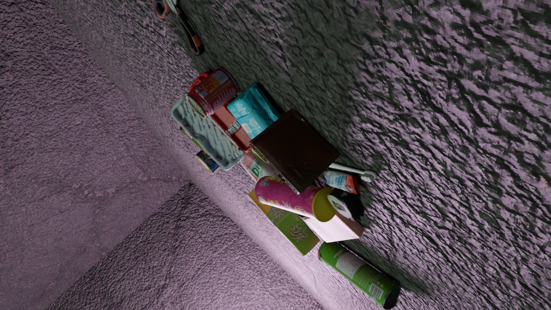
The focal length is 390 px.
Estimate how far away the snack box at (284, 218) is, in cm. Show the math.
Endpoints: (253, 189), (311, 249)
Physical span ≈ 24.6 cm
Apparent span = √((311 - 253)² + (249 - 189)²) = 83 px
Distance = focal length × physical span / apparent span = 390 × 24.6 / 83 = 115.6 cm
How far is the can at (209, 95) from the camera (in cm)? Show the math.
Endpoints: (193, 107), (232, 77)
Physical span ≈ 10.2 cm
Apparent span = √((232 - 193)² + (107 - 77)²) = 49 px
Distance = focal length × physical span / apparent span = 390 × 10.2 / 49 = 81.2 cm
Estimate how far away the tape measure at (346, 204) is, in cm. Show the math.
Endpoints: (331, 191), (363, 215)
Physical span ≈ 7.8 cm
Apparent span = √((363 - 331)² + (215 - 191)²) = 40 px
Distance = focal length × physical span / apparent span = 390 × 7.8 / 40 = 76.0 cm
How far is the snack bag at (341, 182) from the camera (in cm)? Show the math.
Endpoints: (323, 174), (358, 185)
Physical span ≈ 6.8 cm
Apparent span = √((358 - 323)² + (185 - 174)²) = 37 px
Distance = focal length × physical span / apparent span = 390 × 6.8 / 37 = 71.7 cm
